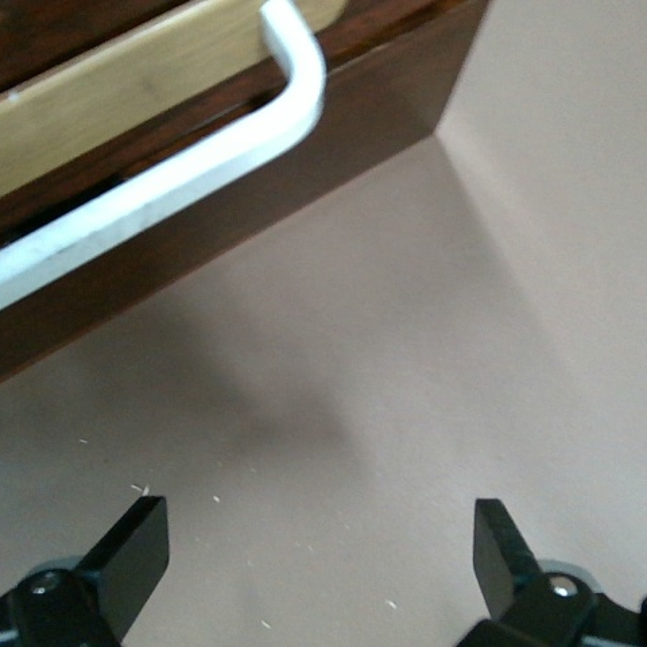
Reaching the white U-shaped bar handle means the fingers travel 5.2 cm left, 9.1 cm up and 2.9 cm back.
